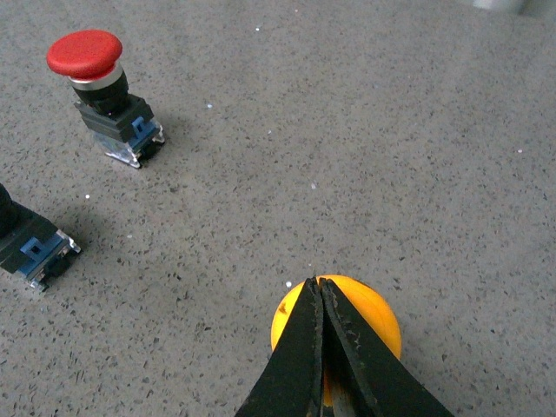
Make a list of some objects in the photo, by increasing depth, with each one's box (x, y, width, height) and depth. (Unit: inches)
1. yellow ball: [271, 275, 130, 132], 4.0 in
2. red push button: [46, 30, 76, 50], 7.0 in

